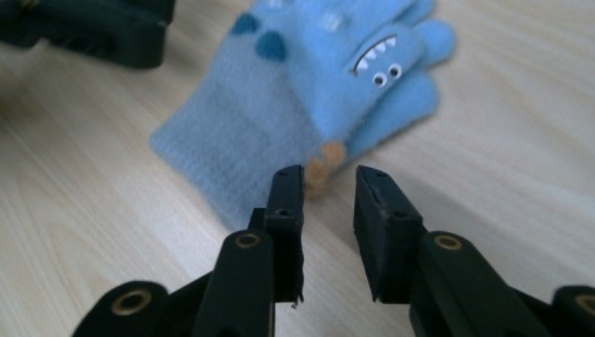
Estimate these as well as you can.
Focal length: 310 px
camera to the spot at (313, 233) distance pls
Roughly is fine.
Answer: 132 millimetres
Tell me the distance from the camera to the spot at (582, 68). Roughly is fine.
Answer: 122 millimetres
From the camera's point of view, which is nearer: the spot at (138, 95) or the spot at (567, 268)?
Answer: the spot at (567, 268)
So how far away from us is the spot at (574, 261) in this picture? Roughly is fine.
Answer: 108 millimetres
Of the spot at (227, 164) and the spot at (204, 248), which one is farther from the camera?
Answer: the spot at (204, 248)
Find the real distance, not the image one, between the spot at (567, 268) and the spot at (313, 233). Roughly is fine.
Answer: 91 millimetres
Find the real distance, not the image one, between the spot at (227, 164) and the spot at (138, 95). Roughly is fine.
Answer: 108 millimetres
